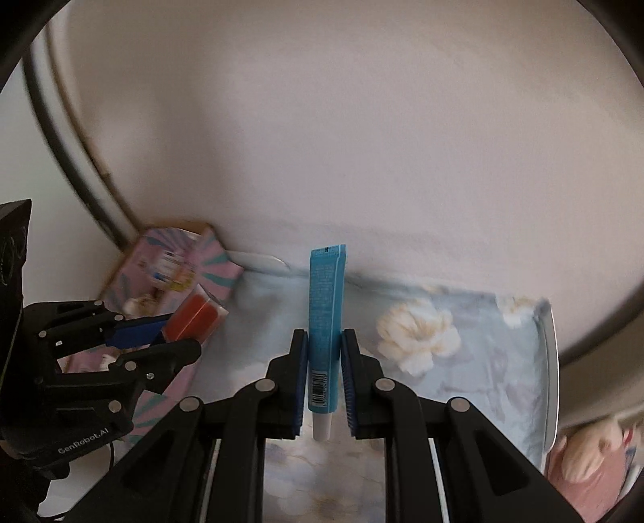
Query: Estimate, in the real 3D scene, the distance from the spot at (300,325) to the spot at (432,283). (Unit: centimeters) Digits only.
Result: 16.8
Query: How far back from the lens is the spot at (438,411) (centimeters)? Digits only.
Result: 6.3
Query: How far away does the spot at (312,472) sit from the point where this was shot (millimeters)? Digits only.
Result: 180
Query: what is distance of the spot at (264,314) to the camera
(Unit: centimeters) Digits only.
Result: 31.8
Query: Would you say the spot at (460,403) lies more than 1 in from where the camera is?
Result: yes
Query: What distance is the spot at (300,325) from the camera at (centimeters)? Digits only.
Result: 29.9
